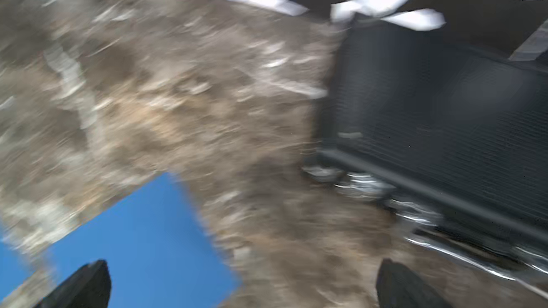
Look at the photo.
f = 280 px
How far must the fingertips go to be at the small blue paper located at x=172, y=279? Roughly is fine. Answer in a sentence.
Measured from the fingertips, the small blue paper located at x=172, y=279 is 17 centimeters away.
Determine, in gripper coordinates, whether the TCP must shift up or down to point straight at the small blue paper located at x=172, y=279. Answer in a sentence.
In the gripper frame, the vertical direction toward the small blue paper located at x=172, y=279 is down.
